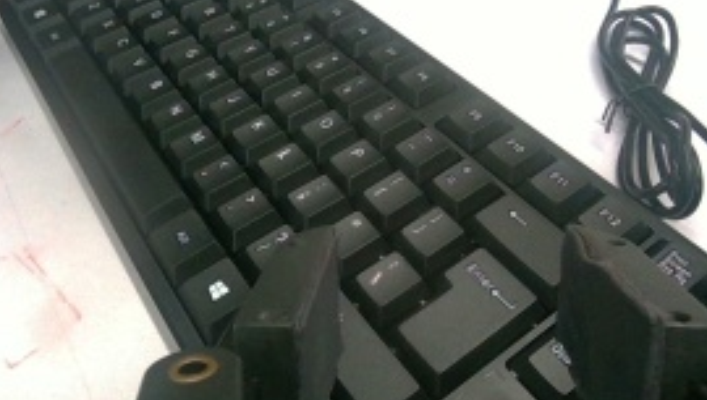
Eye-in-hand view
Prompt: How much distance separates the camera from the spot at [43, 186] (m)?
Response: 0.221 metres.

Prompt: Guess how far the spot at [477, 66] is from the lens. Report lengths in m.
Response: 0.243 metres.

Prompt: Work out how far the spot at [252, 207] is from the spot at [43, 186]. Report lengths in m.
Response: 0.098 metres.

